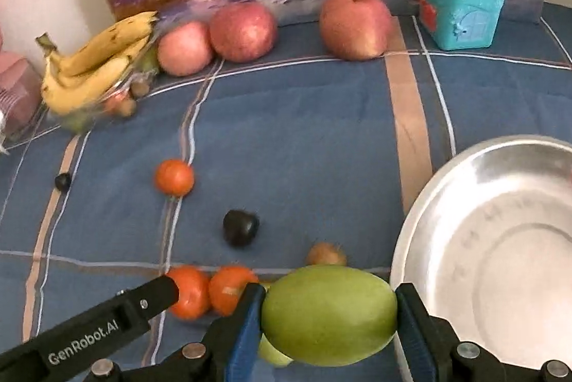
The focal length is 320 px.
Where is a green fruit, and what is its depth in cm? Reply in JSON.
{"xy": [324, 314], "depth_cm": 9.9}
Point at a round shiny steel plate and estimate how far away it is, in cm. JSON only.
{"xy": [524, 242], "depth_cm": 20.6}
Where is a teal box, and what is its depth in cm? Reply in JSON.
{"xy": [458, 12], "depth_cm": 25.0}
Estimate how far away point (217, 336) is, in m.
0.09
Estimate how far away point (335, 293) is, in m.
0.10
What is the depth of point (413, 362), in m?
0.09
